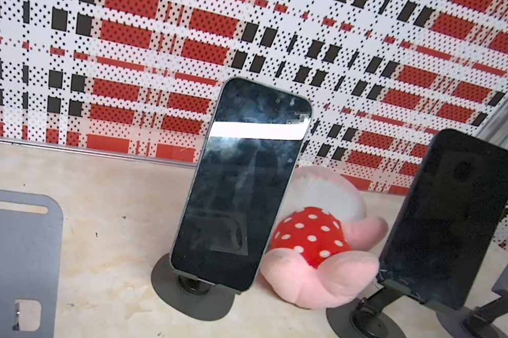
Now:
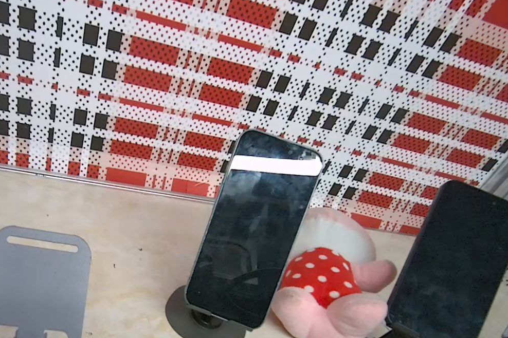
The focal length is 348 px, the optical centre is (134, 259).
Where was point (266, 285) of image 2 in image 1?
[253, 245]
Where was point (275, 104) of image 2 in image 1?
[261, 60]
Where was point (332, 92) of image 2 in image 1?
[321, 45]
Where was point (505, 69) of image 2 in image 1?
[499, 15]
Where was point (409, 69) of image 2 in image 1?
[400, 17]
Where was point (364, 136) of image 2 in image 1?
[354, 93]
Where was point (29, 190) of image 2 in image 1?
[4, 159]
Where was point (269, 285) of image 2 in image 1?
[257, 246]
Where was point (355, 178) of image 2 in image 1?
[344, 138]
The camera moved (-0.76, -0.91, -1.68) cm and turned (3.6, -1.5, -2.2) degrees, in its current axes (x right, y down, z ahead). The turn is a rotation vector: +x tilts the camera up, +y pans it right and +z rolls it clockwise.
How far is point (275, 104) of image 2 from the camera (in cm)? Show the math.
Same point in image 1: (261, 60)
Lens distortion: small, but non-square pixels can throw off triangulation
Estimated depth ~ 54.0 cm
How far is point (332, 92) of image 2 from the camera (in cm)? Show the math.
Same point in image 1: (321, 45)
Lens distortion: small, but non-square pixels can throw off triangulation
Estimated depth ~ 53.6 cm
